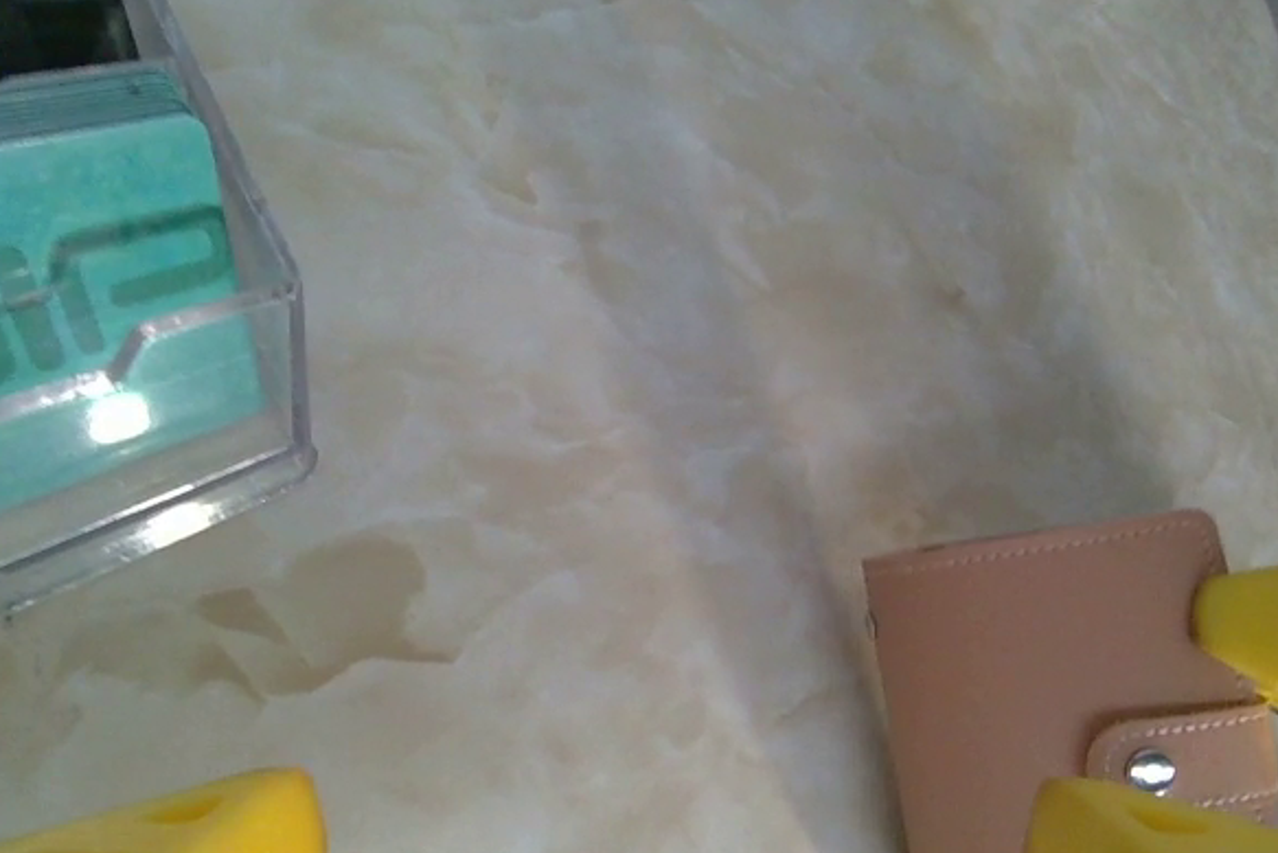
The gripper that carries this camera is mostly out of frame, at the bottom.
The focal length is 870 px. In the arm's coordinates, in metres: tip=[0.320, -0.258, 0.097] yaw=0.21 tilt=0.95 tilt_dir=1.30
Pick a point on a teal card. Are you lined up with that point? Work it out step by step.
Teal card: pixel (90, 323)
Going straight down, the gripper lands at: (430, 813)
Gap right in the image ≈ -0.067 m
Gap up in the image ≈ 0.065 m
Image right, in the arm's axes = (cos(yaw), sin(yaw)) = (cos(0.21), sin(0.21)) = (0.978, 0.208)
Image up, in the arm's axes = (-sin(yaw), cos(yaw)) = (-0.208, 0.978)
Move = gap right × image right + gap up × image up = -0.067 × (0.978, 0.208) + 0.065 × (-0.208, 0.978) = (-0.079, 0.050) m
Goal = tip + move = (0.320, -0.258) + (-0.079, 0.050) = (0.241, -0.208) m
Distance to move = √((-0.079)² + 0.050²) = 0.093 m
Lined up (within 0.02 m)? 0.093 ≥ 0.02, so no
